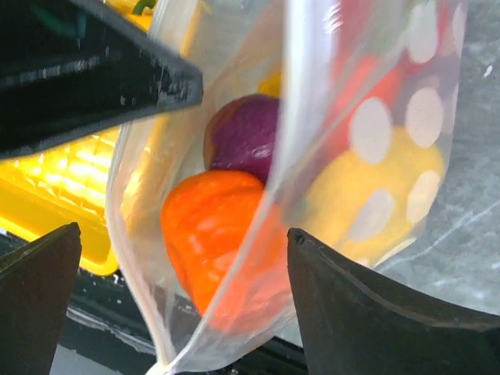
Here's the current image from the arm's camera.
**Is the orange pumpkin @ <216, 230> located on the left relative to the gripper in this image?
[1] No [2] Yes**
1

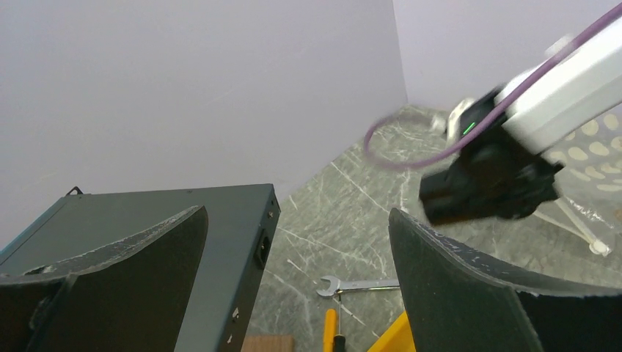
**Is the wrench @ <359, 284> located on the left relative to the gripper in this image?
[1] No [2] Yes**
1

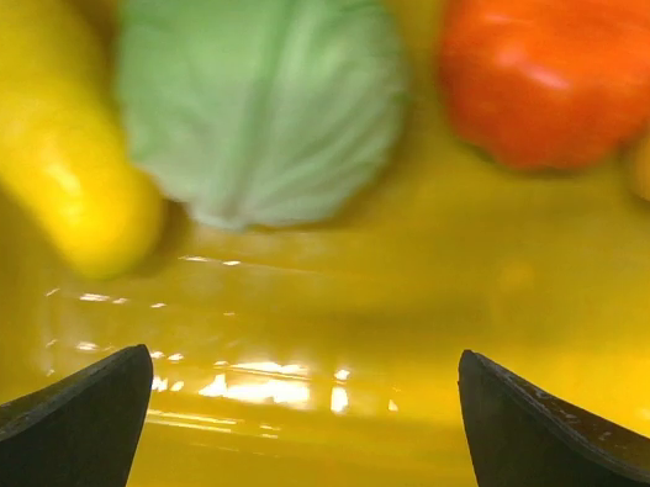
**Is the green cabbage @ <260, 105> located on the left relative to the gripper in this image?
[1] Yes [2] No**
1

